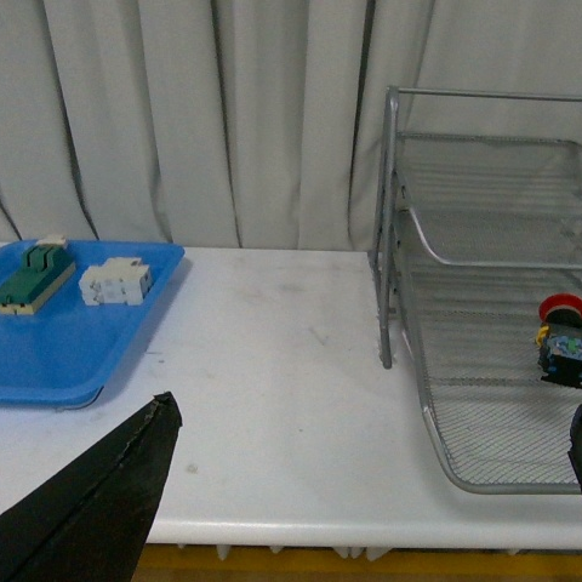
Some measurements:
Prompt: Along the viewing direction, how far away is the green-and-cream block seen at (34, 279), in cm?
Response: 60.0 centimeters.

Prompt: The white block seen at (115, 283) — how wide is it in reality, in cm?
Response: 8.5 centimeters.

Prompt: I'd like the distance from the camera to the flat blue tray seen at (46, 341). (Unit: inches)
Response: 21.2 inches.

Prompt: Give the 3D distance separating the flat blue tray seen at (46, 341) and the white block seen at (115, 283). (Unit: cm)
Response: 9.9 centimeters.

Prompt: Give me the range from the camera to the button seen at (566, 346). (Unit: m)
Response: 0.365 meters.

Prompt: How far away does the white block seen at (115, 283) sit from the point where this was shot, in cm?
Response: 58.2 centimeters.

